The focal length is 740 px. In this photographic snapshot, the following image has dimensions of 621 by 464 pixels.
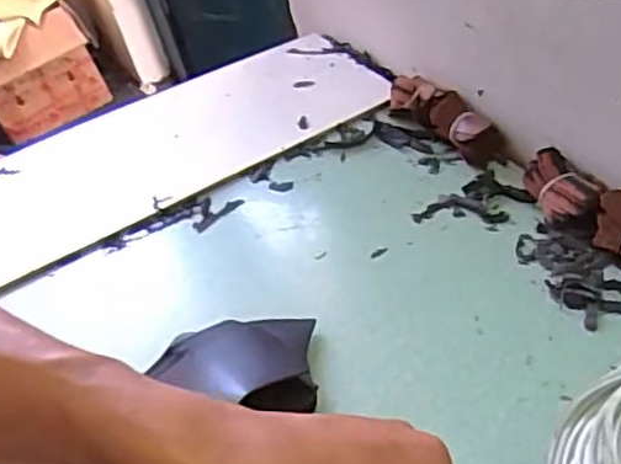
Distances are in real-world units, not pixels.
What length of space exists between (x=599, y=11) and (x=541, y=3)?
0.188ft

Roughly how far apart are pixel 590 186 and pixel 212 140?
457 millimetres

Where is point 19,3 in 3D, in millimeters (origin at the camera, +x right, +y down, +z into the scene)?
(-936, -754, 2559)

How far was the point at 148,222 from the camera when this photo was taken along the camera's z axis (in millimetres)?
789

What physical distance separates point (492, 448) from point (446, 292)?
158 mm

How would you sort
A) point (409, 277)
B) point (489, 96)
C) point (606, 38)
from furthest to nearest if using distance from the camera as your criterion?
point (489, 96) → point (409, 277) → point (606, 38)

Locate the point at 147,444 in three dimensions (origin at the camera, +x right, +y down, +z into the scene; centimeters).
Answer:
(-5.3, 7.1, 26.3)

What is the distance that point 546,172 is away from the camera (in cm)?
68.2

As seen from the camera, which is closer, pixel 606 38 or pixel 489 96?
pixel 606 38

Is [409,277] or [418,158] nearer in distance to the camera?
[409,277]

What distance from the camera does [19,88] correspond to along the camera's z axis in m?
2.59

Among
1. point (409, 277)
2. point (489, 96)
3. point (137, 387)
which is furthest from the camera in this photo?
point (489, 96)

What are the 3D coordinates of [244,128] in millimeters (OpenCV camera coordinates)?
(-76, -126, 911)

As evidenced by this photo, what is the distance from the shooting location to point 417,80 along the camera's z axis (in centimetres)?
83.9

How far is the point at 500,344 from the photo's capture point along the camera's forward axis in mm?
586

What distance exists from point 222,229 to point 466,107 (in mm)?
293

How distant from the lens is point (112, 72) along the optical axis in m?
2.83

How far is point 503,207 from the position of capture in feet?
2.32

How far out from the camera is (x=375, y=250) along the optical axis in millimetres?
695

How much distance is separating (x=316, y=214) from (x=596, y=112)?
29.2 centimetres

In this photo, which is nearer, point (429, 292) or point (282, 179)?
point (429, 292)

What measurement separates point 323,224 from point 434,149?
0.16 metres

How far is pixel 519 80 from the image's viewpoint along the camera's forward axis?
0.71 meters
